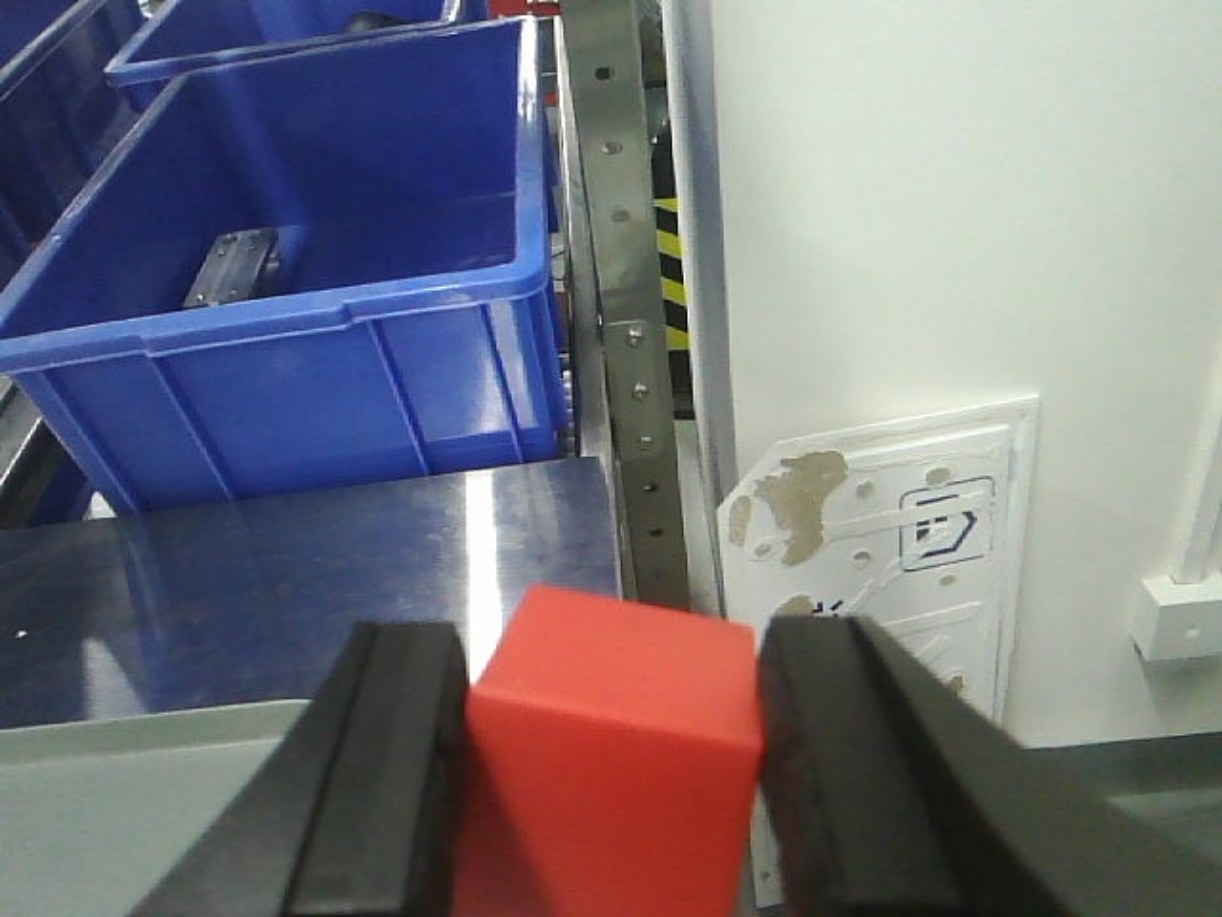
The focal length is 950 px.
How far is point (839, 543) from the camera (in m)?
0.898
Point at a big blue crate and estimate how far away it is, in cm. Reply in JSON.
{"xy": [401, 358], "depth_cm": 57.6}
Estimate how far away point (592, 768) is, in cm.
9.4
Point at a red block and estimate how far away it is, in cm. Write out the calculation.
Location: (613, 711)
Edge pixels: (470, 749), (757, 766)
Apparent span = sqrt((757 - 470)**2 + (766 - 749)**2) = 288 px
True span ~ 2.9 cm
Distance = focal length * true span / apparent span = 950 * 2.9 / 288 = 9.6 cm
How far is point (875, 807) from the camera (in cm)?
7.8
